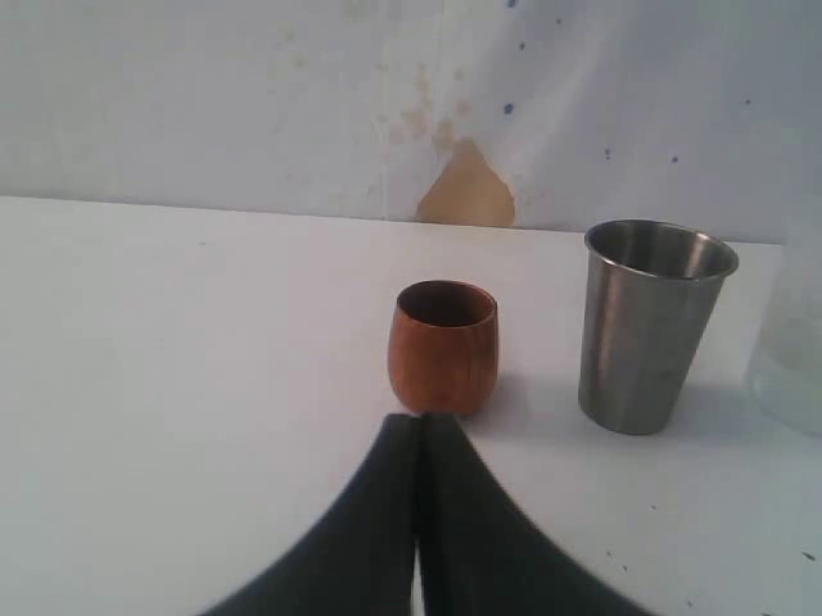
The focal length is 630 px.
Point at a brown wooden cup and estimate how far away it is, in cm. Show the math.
Position in the image: (442, 347)
Edge pixels: (389, 345), (497, 349)
Size in pixels = √((497 - 389)² + (349 - 345)²) = 108 px
True size ≈ 6.8 cm
Depth = focal length · true size / size in pixels = 630 · 6.8 / 108 = 39.7 cm
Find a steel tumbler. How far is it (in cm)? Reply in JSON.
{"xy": [653, 324], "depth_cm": 35.3}
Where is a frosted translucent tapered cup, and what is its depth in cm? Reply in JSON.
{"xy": [791, 347], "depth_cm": 40.5}
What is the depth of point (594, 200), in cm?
69.6
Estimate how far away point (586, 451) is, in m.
0.389
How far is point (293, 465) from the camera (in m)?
0.371
